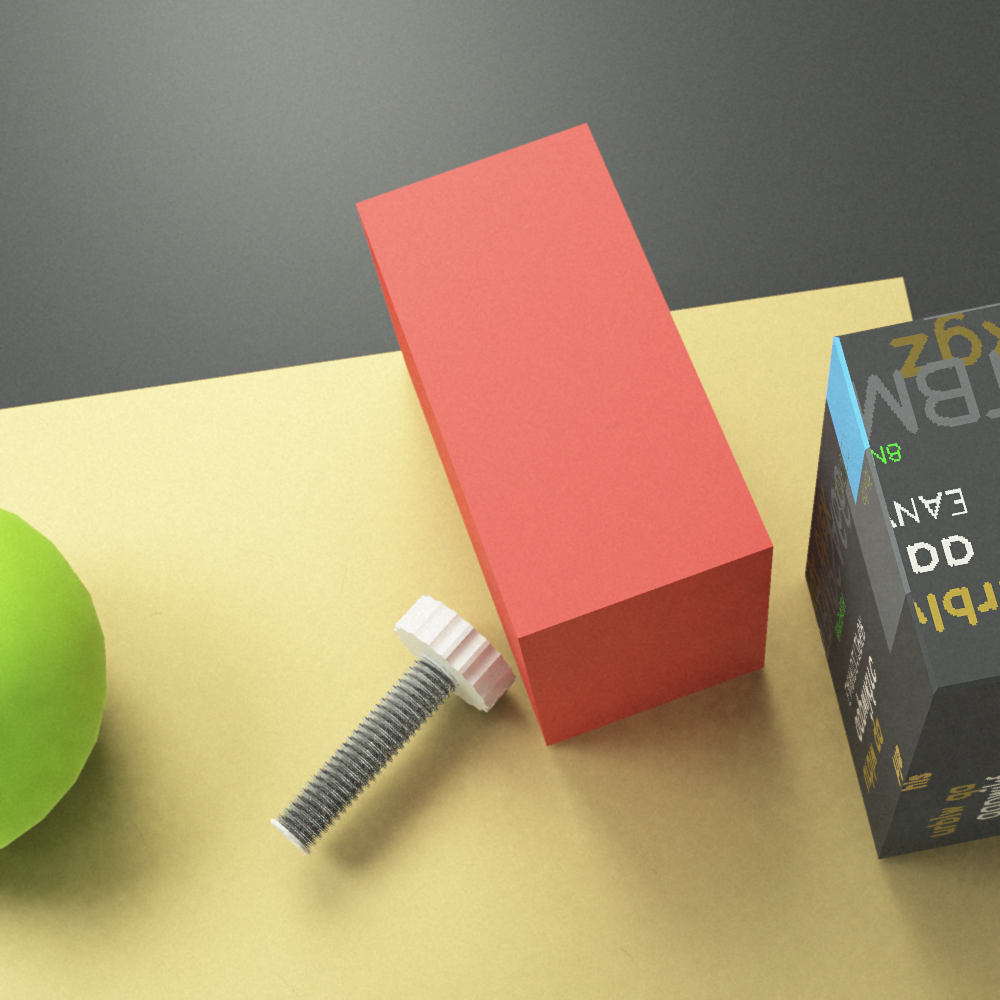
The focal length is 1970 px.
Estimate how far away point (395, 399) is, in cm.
49.2
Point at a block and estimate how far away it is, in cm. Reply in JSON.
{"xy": [573, 433], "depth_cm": 40.1}
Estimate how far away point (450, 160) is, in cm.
52.0
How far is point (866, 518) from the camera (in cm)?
35.8
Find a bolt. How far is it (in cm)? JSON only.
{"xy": [400, 713], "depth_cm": 44.0}
